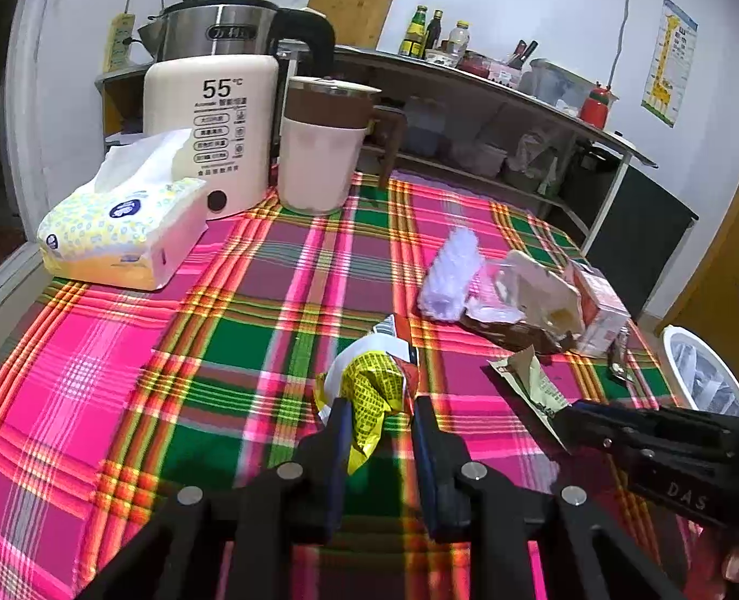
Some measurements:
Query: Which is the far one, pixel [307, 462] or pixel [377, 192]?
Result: Pixel [377, 192]
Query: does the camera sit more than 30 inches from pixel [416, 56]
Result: Yes
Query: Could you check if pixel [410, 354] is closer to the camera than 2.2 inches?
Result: No
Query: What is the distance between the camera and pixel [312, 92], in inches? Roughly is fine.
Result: About 10 inches
